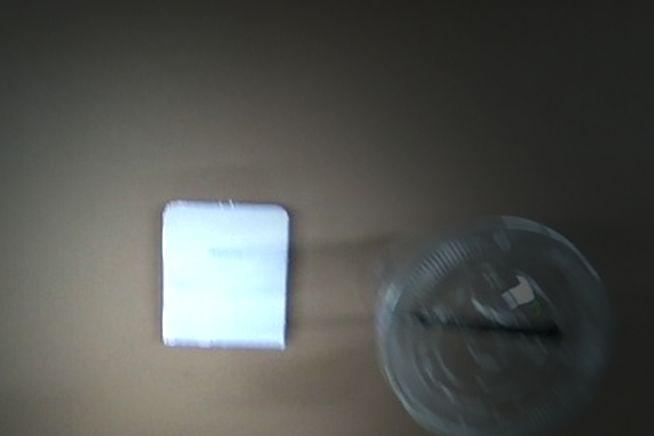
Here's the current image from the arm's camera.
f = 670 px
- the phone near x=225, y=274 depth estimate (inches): 16.3
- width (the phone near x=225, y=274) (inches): 3.1
